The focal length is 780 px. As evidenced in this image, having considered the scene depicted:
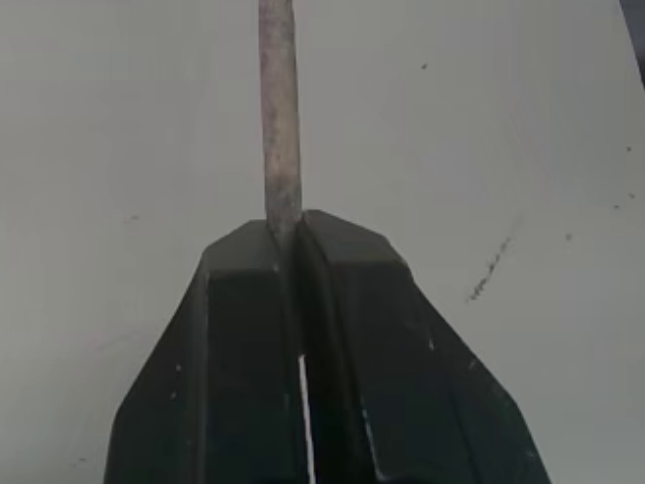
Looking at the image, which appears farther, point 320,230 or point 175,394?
point 320,230

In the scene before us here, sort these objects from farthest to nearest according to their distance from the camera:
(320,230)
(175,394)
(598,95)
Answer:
1. (598,95)
2. (320,230)
3. (175,394)

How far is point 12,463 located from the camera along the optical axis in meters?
0.128

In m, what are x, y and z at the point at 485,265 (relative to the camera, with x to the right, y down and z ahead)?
(0.032, 0.004, 0.160)

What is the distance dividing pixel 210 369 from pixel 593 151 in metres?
0.130

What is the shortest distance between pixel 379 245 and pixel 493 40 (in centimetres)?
10.9

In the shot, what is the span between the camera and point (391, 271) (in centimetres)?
8.1

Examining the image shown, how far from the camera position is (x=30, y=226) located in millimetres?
143

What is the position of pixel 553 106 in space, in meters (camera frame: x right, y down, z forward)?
(0.050, -0.030, 0.176)

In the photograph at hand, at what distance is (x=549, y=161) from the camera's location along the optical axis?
0.560 feet

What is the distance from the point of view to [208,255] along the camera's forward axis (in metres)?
0.084

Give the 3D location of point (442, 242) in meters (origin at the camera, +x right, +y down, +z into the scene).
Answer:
(0.024, 0.000, 0.160)

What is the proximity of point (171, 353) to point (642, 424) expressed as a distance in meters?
0.112

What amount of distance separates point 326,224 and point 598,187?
3.84 inches

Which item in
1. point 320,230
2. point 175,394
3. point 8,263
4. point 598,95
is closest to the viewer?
point 175,394

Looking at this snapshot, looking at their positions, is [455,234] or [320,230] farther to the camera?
[455,234]

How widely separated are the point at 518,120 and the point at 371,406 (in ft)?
0.396

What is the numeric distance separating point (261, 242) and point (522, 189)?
9.3cm

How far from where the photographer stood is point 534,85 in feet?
0.580

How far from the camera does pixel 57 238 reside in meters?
0.144

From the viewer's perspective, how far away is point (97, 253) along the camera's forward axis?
0.144 metres

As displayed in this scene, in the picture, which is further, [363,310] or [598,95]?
[598,95]

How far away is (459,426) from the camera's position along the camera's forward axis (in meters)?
0.067
